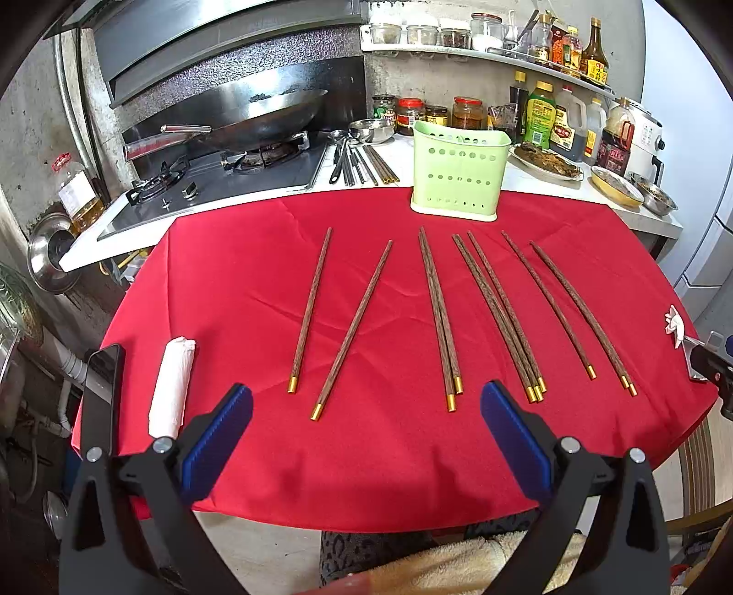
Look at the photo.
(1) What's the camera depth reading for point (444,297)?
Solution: 313 millimeters
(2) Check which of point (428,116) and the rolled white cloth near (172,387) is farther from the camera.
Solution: Point (428,116)
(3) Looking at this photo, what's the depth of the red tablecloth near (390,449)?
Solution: 214 millimeters
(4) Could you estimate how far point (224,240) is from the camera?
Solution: 418 millimeters
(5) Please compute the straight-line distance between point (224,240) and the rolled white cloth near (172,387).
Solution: 274 millimeters
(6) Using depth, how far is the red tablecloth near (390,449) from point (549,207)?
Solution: 508 millimeters
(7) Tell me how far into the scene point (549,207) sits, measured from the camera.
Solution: 435 millimeters
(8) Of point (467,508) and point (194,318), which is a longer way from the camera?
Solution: Point (194,318)
